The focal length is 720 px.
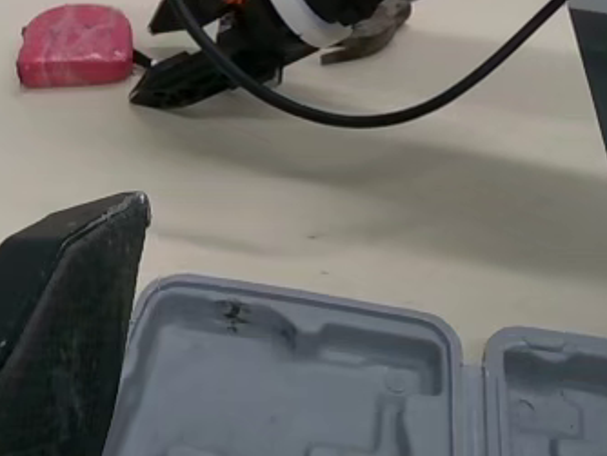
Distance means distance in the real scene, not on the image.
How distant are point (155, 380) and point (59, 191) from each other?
11.6 centimetres

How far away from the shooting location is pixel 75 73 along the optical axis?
0.383m

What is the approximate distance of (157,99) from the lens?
0.369 metres

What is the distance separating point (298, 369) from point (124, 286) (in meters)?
0.186

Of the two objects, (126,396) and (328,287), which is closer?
(126,396)

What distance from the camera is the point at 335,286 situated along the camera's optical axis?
11.97 inches

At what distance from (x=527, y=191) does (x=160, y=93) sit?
0.192 m

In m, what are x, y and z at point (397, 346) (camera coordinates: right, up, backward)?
(0.035, -0.044, -0.273)

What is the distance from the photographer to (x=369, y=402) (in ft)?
0.858

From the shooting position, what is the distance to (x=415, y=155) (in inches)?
14.16

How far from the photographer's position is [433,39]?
433 millimetres

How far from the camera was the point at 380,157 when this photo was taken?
35.7 cm

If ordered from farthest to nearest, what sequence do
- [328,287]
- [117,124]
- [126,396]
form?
[117,124], [328,287], [126,396]

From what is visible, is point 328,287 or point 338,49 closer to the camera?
point 328,287

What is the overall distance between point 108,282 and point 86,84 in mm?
328

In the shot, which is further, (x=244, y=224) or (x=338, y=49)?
(x=338, y=49)

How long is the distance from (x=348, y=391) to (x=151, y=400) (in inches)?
2.74

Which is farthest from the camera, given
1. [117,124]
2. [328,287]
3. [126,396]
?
[117,124]

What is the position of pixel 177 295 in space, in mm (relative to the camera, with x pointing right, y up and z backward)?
(-48, -25, -282)

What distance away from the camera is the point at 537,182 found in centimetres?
35.0

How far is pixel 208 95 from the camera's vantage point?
0.366 metres

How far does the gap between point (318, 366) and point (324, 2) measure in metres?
0.153

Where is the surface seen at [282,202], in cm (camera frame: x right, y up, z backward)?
(-0.9, 1.2, -33.5)
